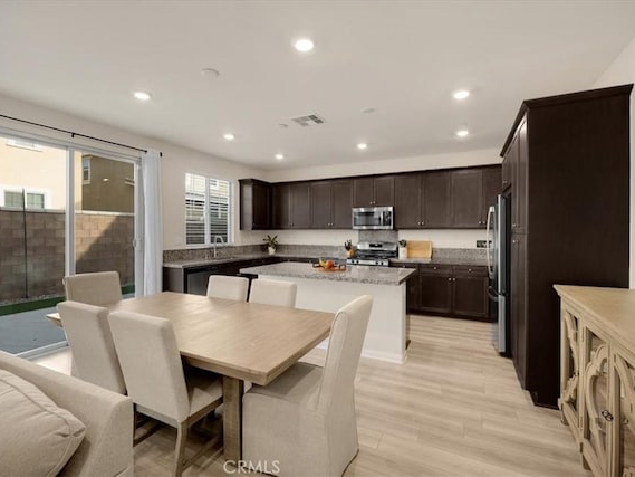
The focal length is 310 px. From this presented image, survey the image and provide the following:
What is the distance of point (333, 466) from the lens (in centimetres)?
157

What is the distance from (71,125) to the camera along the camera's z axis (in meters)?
3.45

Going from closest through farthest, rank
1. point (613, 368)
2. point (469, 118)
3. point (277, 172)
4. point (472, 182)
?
point (613, 368), point (469, 118), point (472, 182), point (277, 172)

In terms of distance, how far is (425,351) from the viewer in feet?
11.5

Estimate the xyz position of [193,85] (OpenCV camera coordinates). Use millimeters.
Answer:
(-1116, -1373, 2781)

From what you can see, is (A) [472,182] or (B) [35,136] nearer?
(B) [35,136]

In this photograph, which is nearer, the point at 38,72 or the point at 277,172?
the point at 38,72

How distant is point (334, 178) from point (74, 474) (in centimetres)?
558

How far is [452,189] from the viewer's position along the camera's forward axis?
512 cm

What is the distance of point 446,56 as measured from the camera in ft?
7.76

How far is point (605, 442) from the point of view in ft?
4.84

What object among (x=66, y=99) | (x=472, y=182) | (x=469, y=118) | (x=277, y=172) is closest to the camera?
(x=66, y=99)

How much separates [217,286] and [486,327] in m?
3.63

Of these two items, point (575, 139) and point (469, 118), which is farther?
point (469, 118)

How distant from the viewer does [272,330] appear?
187cm

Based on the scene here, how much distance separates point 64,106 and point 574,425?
5.01 m

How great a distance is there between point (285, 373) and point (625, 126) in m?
2.74

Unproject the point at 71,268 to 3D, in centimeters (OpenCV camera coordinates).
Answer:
(-281, 35, 349)

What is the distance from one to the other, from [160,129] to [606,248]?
4576 mm

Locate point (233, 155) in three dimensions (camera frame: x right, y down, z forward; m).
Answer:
(-1.47, -1.44, 5.44)

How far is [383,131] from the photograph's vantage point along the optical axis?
13.6ft

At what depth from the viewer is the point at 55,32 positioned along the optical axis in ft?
6.56

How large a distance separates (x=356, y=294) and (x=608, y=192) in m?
2.17
